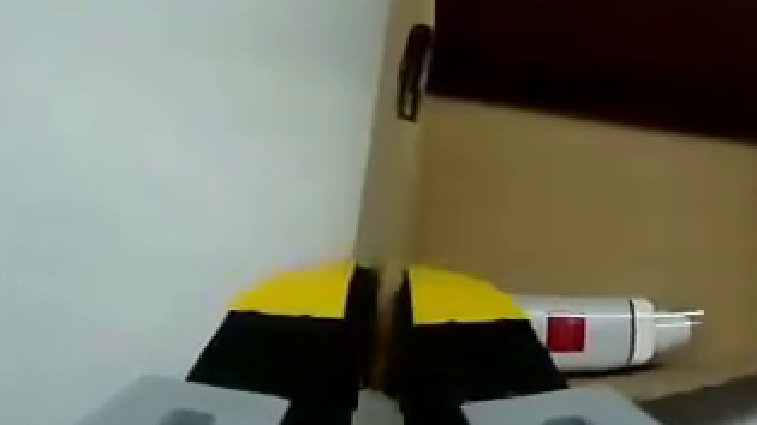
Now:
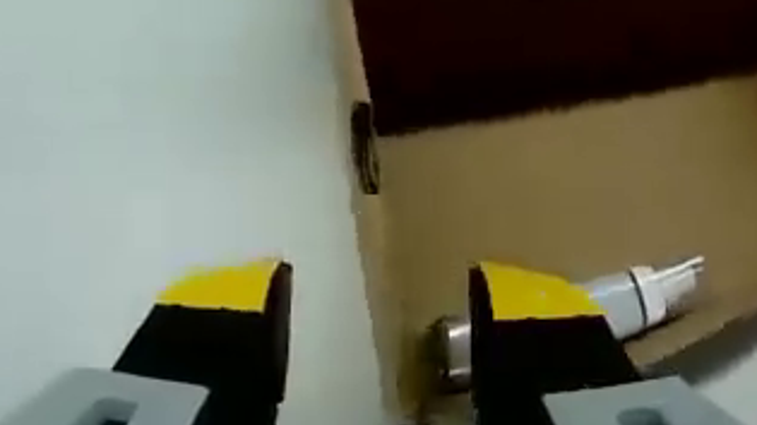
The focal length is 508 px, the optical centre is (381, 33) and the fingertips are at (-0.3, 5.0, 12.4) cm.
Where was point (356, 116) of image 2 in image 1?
[413, 38]
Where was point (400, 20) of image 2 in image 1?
out of view
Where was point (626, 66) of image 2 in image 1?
[682, 98]
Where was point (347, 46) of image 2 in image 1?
out of view
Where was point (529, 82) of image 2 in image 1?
[585, 83]
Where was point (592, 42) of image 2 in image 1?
[655, 60]
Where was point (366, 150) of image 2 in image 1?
[415, 70]
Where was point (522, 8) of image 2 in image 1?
[599, 0]
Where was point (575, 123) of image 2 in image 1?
[618, 138]
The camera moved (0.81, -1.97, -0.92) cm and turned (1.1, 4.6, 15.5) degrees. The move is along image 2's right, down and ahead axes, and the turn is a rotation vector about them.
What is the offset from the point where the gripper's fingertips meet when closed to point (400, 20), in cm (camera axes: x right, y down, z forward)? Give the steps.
In image 1: out of view, so can't triangulate
Estimated depth ≈ 20.9 cm
Right of the camera = (x - centre x) · depth / focal length = (400 - 381) · 20.9 / 508 = 0.8 cm
Down from the camera = (y - centre y) · depth / focal length = (20 - 33) · 20.9 / 508 = -0.5 cm
From the fingertips = (right, down, depth) - fingertips = (0.8, -0.5, 20.9) - (-0.3, 5.0, 12.4) = (1.1, -5.5, 8.5) cm
Would closing now pinch that exact spot? no
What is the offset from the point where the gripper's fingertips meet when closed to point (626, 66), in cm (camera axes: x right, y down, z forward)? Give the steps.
In image 1: (682, 98)
Lens distortion: too large to triangulate
Estimated depth ≈ 26.2 cm
Right of the camera ≈ 13.8 cm
Down from the camera ≈ 1.8 cm
From the fingertips = (right, down, depth) - fingertips = (13.8, 1.8, 26.2) - (-0.3, 5.0, 12.4) = (14.1, -3.2, 13.8) cm
Would closing now pinch that exact spot? no
